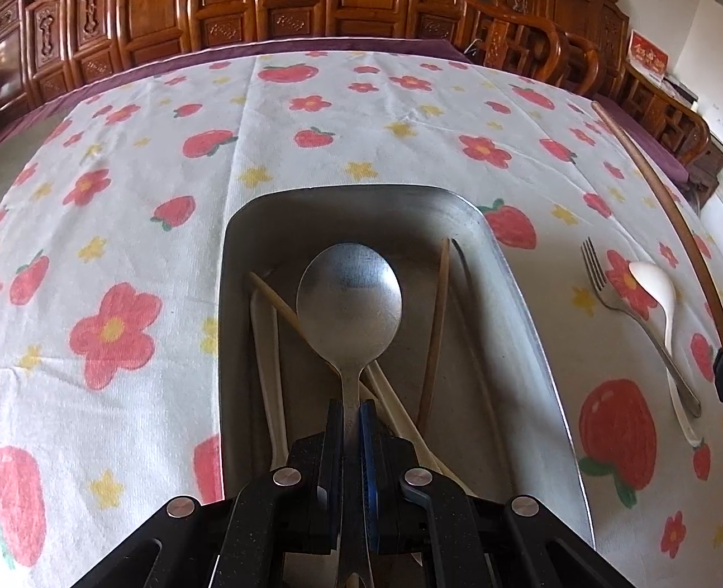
**Measure how far the chopsticks located at column 434, row 335 and the rectangular metal tray located at column 531, row 335 are from each other.
A) 2.9 centimetres B) 23.6 centimetres C) 11.7 centimetres D) 5.8 centimetres**
D)

**Which object has the greater depth, the round-bowled steel spoon located at column 349, row 302 or the spot at pixel column 456, row 331?
A) the spot at pixel column 456, row 331 B) the round-bowled steel spoon located at column 349, row 302**
A)

**Estimate how far from the lens the spot at pixel column 381, row 223 is.
A) 18.0 centimetres B) 9.1 centimetres C) 35.6 centimetres D) 70.6 centimetres**
A)

**Which object, the rectangular metal tray located at column 531, row 335 or the chopsticks located at column 434, row 335, has more distance to the camera?
A) the rectangular metal tray B) the chopsticks**
B)

**what is distance of the spot at pixel column 491, row 512 to the camera
A) 3.2 centimetres B) 1.5 centimetres C) 0.7 centimetres D) 6.7 centimetres**
D)

**Identify the one closer to the camera: the spot at pixel column 271, row 240 or the spot at pixel column 296, row 454.
A) the spot at pixel column 271, row 240 B) the spot at pixel column 296, row 454**
B)

**Please tell me the depth of the spot at pixel column 315, row 82 as seen from the camera.
A) 36.4 centimetres B) 54.3 centimetres C) 80.9 centimetres**
A)

**Give me the range from the camera to the spot at pixel column 510, row 477.
A) 21.9 centimetres B) 13.9 centimetres**
B)

